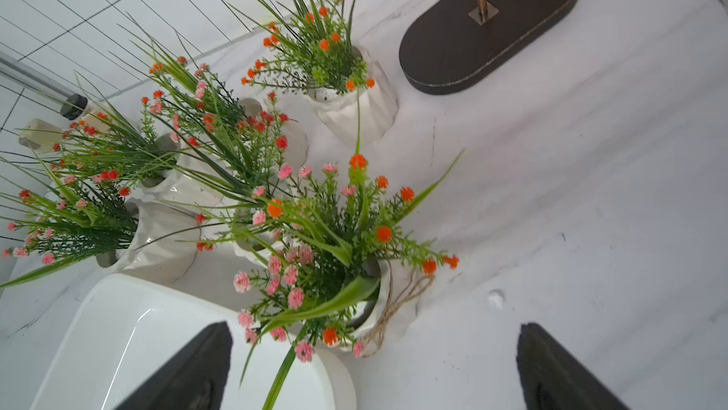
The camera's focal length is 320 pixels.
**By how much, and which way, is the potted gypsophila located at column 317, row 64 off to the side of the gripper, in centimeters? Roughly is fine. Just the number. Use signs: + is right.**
-5

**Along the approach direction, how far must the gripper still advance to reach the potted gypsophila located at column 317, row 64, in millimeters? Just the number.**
220

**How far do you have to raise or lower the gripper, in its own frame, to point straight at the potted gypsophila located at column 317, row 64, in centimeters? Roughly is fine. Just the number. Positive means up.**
3

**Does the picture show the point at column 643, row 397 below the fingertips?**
yes

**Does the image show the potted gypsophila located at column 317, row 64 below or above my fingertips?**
above

